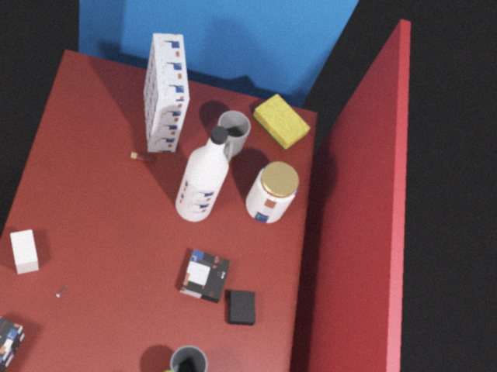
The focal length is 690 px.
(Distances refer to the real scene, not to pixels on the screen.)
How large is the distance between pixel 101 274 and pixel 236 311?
0.28 metres

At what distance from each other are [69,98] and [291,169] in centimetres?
52.0

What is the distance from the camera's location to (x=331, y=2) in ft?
5.13

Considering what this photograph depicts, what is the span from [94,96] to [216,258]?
465mm

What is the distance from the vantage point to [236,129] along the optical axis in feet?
5.08

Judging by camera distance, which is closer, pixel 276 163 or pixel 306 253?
pixel 276 163

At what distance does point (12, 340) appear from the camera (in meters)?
1.19

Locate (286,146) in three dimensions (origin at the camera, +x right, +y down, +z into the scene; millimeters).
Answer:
(87, -91, 1562)

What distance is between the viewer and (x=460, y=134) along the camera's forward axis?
2946mm

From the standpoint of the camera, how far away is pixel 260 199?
4.616 ft

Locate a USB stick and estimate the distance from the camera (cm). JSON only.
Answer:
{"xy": [143, 157], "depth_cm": 147.8}

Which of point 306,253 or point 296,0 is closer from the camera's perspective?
point 296,0

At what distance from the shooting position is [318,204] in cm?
167.1

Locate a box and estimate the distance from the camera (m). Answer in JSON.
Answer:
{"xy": [165, 92], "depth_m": 1.322}

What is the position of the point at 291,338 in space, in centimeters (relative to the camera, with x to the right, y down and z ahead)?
(8.7, 30.7, 138.3)

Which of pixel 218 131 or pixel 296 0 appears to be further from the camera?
pixel 296 0

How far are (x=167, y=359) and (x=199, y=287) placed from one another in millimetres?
151

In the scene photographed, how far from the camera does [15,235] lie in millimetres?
1296

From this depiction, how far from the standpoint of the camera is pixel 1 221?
2.32 metres
